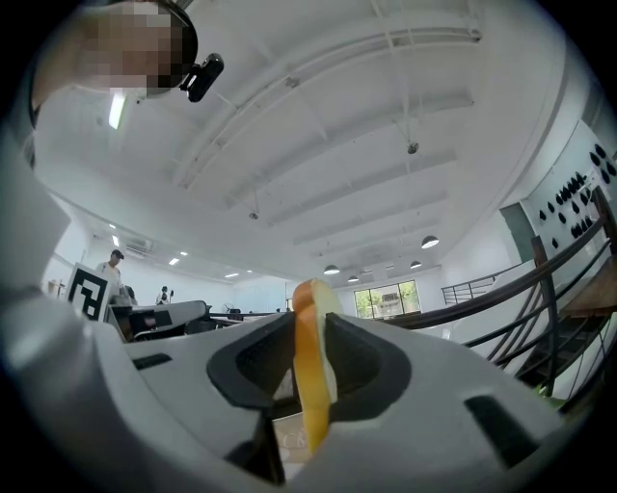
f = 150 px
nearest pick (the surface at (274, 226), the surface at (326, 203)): the surface at (326, 203)
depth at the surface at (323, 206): 4.0 metres
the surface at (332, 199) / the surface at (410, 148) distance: 2.2 metres
